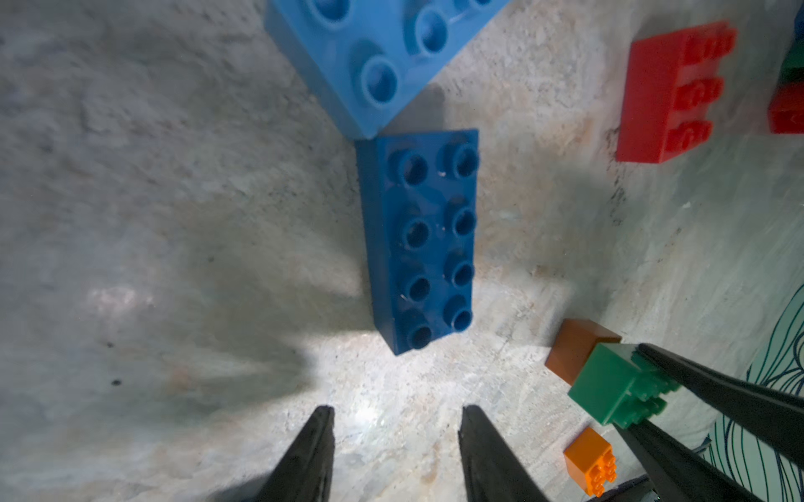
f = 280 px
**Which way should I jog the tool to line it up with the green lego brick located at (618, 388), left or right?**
Right.

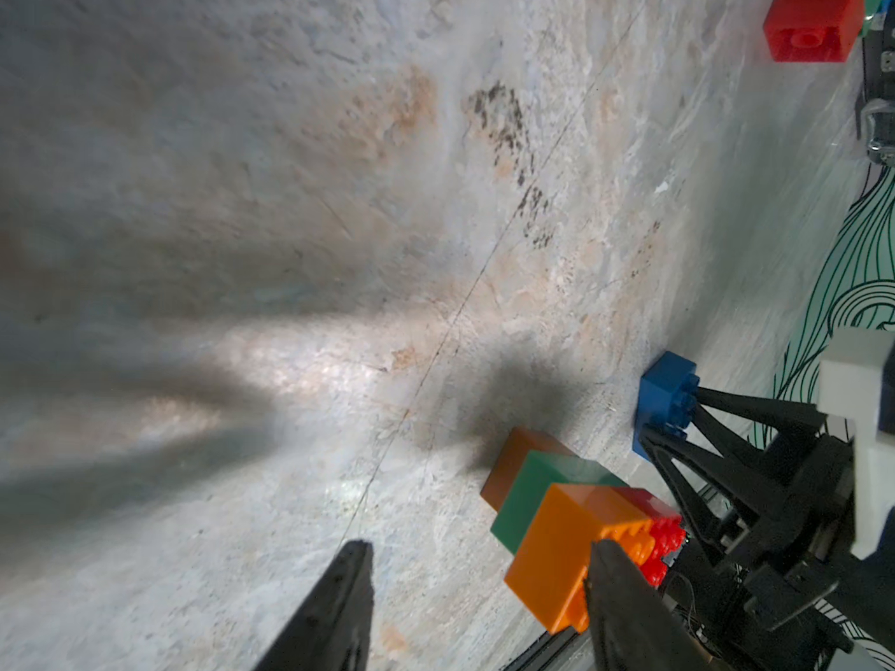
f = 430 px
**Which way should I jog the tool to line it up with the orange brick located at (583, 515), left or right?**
Right.

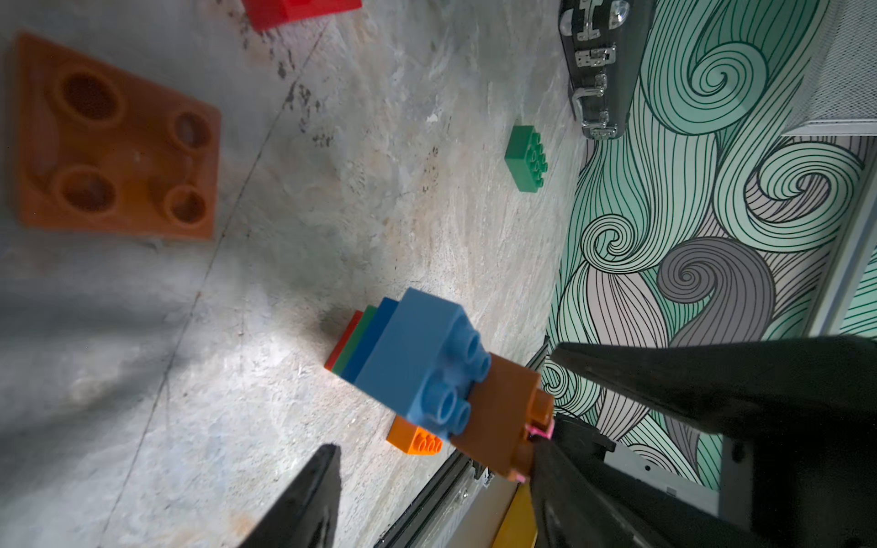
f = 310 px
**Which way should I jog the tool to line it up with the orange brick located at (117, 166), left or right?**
Left.

